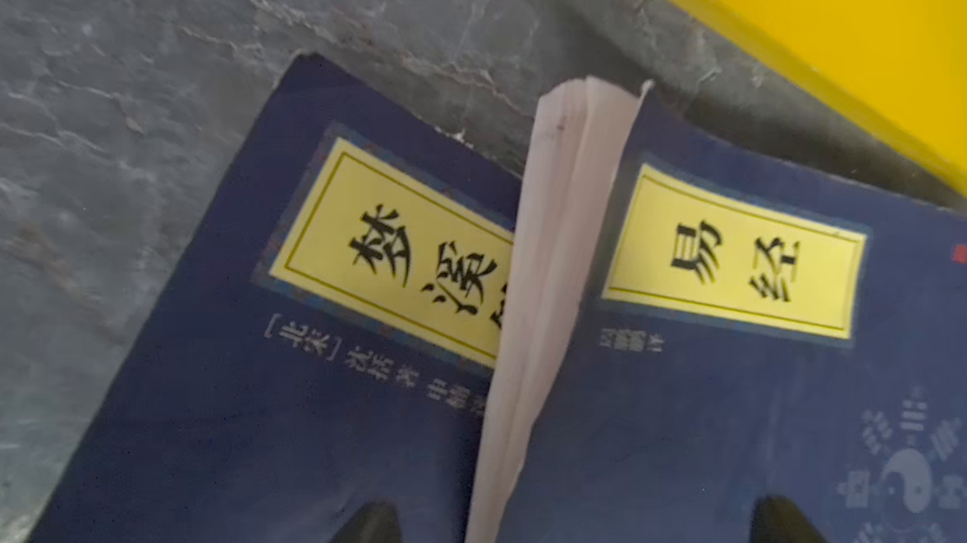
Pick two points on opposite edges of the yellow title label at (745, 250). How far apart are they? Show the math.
True span: about 3.0 cm
Edges: (724, 318), (759, 207)
Span in the image = sqrt((759 - 724)^2 + (318 - 207)^2) = 116 px
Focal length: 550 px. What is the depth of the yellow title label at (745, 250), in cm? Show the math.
Depth = focal length * true span / span in the image = 550 * 3.0 / 116 = 14.2 cm
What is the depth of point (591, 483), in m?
0.12
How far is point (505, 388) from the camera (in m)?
0.12
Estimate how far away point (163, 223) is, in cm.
12.6
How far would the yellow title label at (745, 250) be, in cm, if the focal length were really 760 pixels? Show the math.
Depth = focal length * true span / span in the image = 760 * 3.0 / 116 = 19.7 cm
